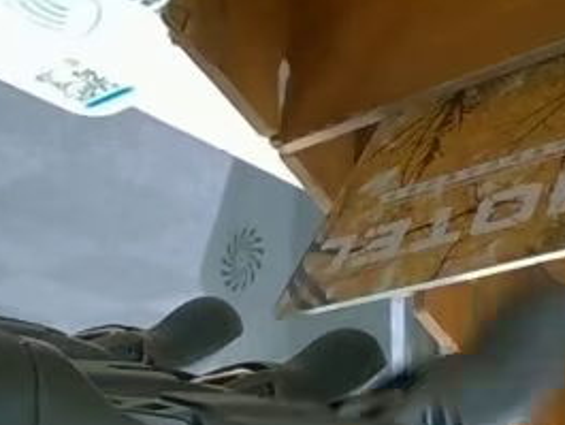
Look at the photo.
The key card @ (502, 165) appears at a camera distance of 4.9 inches.
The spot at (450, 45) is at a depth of 6.0 inches.
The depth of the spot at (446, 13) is 6.2 inches.
